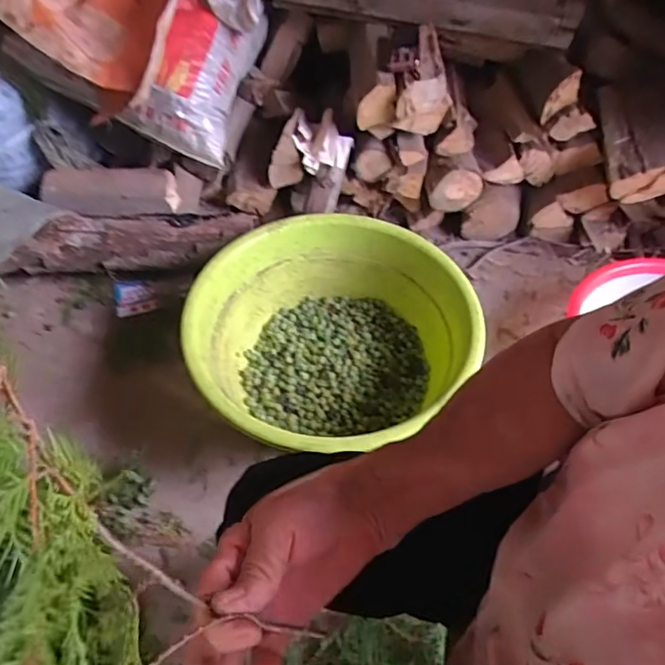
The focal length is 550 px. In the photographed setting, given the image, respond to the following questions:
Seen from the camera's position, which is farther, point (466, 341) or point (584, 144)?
point (584, 144)

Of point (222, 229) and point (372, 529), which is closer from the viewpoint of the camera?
point (372, 529)

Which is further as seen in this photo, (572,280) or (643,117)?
(572,280)

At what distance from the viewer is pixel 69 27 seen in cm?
92.0

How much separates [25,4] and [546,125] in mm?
903

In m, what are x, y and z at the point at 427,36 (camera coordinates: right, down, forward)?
(0.164, -0.510, 0.942)

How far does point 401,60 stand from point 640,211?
51.4 centimetres

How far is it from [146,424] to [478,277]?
0.693 meters

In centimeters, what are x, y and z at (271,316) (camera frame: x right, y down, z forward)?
(-11.6, -3.2, 105.0)

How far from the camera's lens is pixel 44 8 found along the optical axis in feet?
2.978

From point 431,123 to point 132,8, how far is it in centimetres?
52.9

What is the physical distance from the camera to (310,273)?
3.400 ft

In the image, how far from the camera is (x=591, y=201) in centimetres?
106.3

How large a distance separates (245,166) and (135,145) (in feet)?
0.972

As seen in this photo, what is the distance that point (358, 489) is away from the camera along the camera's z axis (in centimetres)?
32.1

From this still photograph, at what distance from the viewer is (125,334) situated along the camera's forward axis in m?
1.080

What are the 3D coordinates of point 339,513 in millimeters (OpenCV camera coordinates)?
(4, 103, 313)

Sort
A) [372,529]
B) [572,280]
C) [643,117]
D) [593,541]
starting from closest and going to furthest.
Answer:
[593,541] → [372,529] → [643,117] → [572,280]

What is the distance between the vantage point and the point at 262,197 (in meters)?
1.127

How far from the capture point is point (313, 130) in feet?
3.439

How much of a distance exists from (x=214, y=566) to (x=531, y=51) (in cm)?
103.7

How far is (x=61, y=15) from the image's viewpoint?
0.915 meters

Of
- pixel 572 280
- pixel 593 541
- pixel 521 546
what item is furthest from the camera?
pixel 572 280
